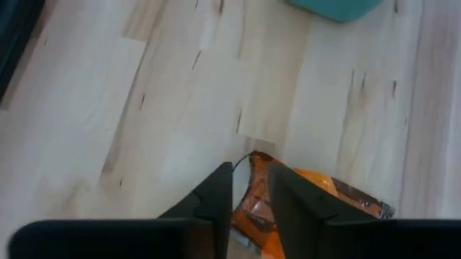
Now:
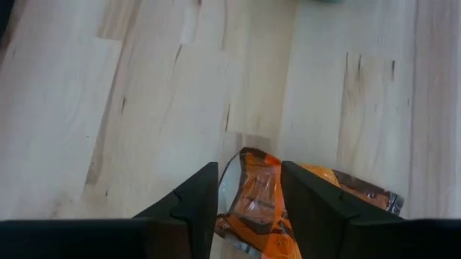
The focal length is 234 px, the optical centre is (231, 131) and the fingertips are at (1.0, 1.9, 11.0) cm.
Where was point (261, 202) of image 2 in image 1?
[267, 202]
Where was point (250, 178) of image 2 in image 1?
[258, 179]
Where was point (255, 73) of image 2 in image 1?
[267, 81]
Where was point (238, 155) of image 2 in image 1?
[248, 157]
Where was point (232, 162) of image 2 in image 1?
[241, 163]
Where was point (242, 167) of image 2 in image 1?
[251, 168]
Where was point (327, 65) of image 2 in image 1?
[334, 79]
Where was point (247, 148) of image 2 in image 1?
[256, 151]
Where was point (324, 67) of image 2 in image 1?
[331, 82]
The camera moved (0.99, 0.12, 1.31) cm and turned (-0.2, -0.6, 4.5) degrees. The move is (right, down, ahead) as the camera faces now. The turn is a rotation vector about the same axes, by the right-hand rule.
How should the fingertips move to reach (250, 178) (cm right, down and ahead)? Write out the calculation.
In image 1: (258, 179)
Lens distortion: small
Without the rotation = (258, 179) rotated by (0.2, 0.6, -4.5) degrees = (264, 176)
Disparity in x = 264 − 250 = 14 px
Pixels from centre = 264 − 231 = 33 px
Depth = (focal length × move right − pixels from centre × move ahead) ÷ disparity = (234 × 0.99 − 33 × 1.31) ÷ 14 = (231.66 − 43.23) ÷ 14 = 188.43 ÷ 14 = 13.5 cm
Right of the camera = (x − centre x) × depth ÷ focal length = (250 − 231) × 13.5 ÷ 234 = 1.1 cm
Down from the camera = (y − centre y) × depth ÷ focal length = (178 − 131) × 13.5 ÷ 234 = 2.7 cm
Offset = (right, down, depth) − fingertips = (1.1, 2.7, 13.5) − (1.0, 1.9, 11.0) = (0.1, 0.8, 2.5) cm
Between the fingers? no
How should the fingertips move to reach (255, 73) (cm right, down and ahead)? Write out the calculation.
In image 1: (267, 81)
Lens distortion: small
Without the rotation = (267, 81) rotated by (0.2, 0.6, -4.5) degrees = (265, 77)
Disparity in x = 265 − 255 = 10 px
Pixels from centre = 265 − 231 = 34 px
Depth = (focal length × move right − pixels from centre × move ahead) ÷ disparity = (234 × 0.99 − 34 × 1.31) ÷ 10 = (231.66 − 44.54) ÷ 10 = 187.12 ÷ 10 = 18.7 cm
Right of the camera = (x − centre x) × depth ÷ focal length = (255 − 231) × 18.7 ÷ 234 = 1.9 cm
Down from the camera = (y − centre y) × depth ÷ focal length = (73 − 131) × 18.7 ÷ 234 = -4.6 cm
Offset = (right, down, depth) − fingertips = (1.9, -4.6, 18.7) − (1.0, 1.9, 11.0) = (0.9, -6.5, 7.7) cm
Between the fingers? no
